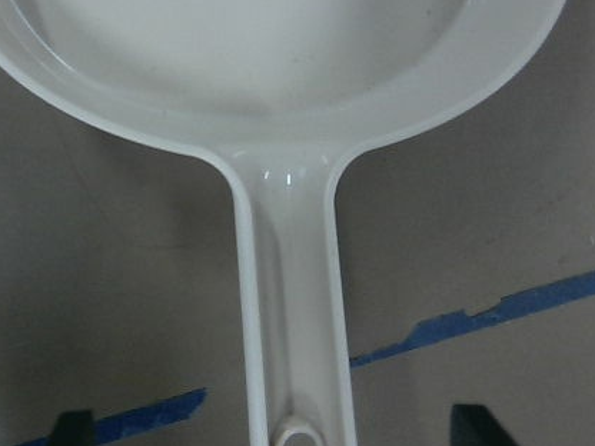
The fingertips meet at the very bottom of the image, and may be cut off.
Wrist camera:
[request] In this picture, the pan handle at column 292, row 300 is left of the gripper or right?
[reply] right
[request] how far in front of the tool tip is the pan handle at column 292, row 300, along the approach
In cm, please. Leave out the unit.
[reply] 5.8
